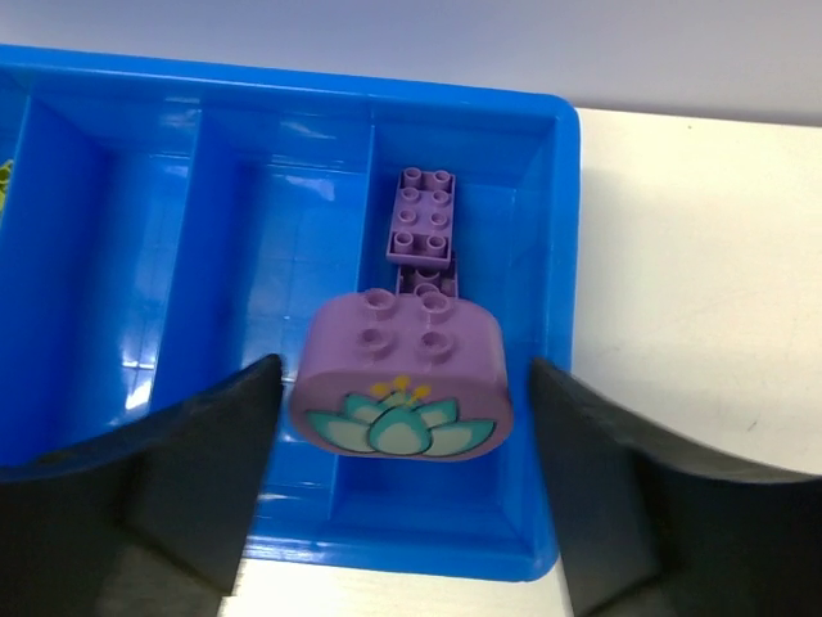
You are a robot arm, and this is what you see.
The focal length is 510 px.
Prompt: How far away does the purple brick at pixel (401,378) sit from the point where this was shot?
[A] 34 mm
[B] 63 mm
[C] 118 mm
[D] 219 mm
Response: [C]

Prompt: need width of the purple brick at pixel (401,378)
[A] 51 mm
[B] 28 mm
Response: [A]

